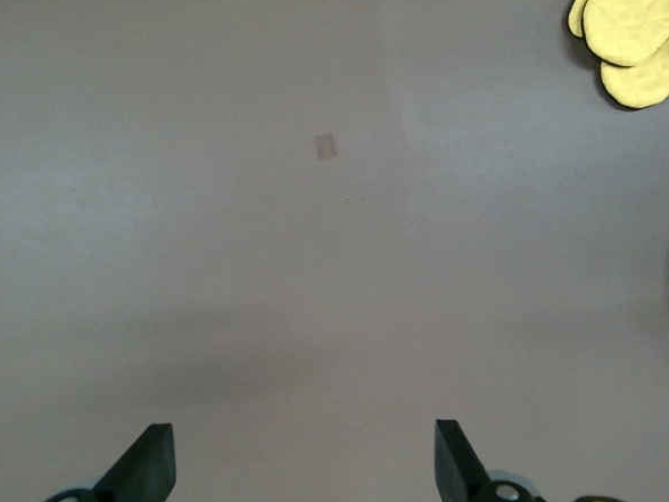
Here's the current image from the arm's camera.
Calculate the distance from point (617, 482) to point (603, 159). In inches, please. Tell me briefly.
About 17.0 in apart.
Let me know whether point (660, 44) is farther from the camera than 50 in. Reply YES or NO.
NO
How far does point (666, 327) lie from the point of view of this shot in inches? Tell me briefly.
It's roughly 22.5 in from the lens.
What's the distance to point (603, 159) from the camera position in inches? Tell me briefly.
Maybe 22.0 in.
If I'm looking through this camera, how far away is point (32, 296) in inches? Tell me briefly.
Estimated at 23.0 in.
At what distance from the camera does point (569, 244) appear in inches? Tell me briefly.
I'd say 22.3 in.
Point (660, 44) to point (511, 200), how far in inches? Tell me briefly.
~9.5 in
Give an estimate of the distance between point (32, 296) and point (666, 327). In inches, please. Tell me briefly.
Roughly 33.1 in in a straight line.
